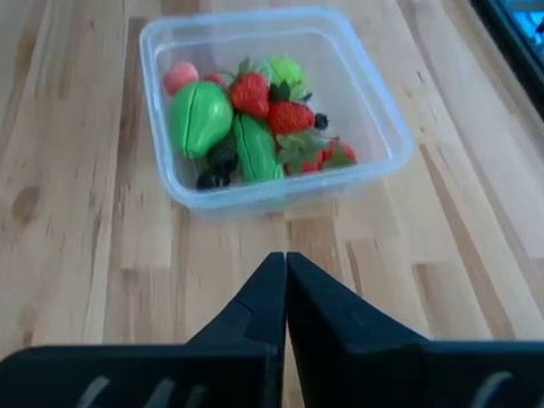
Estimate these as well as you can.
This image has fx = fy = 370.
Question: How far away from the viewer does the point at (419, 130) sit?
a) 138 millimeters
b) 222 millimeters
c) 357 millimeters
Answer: c)

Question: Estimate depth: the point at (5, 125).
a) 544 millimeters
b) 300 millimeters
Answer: b)

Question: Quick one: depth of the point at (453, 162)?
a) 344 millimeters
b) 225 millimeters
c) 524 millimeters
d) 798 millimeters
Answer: a)

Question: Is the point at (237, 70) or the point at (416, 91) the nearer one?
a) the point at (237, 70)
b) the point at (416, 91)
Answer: a)

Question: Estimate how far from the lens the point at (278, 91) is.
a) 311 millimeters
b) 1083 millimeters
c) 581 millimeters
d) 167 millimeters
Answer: a)

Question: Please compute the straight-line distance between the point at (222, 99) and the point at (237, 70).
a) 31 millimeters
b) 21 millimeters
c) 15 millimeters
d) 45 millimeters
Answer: d)

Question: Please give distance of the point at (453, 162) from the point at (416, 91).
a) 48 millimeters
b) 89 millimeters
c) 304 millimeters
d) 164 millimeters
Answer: b)

